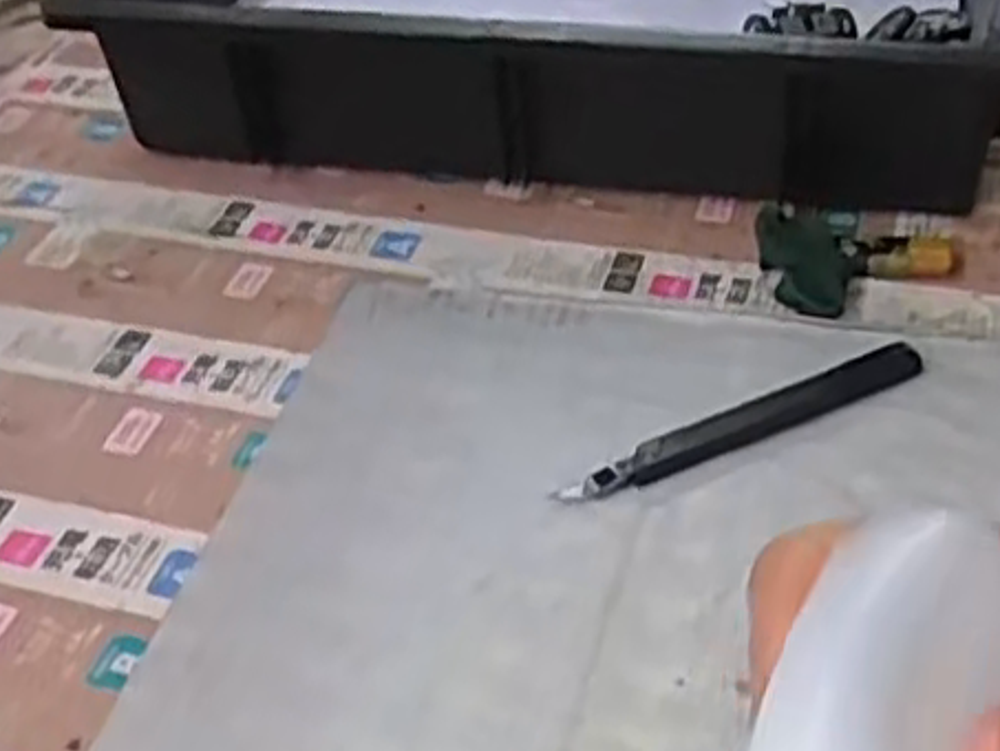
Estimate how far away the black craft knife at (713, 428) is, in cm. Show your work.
Edges: (557, 499), (920, 355)
True span across the line of sight ~ 14.5 cm
Span in pixels = sqrt((920 - 557)**2 + (499 - 355)**2) = 391 px
Focal length ~ 1340 px
Distance = focal length * true span / span in pixels = 1340 * 14.5 / 391 = 49.7 cm
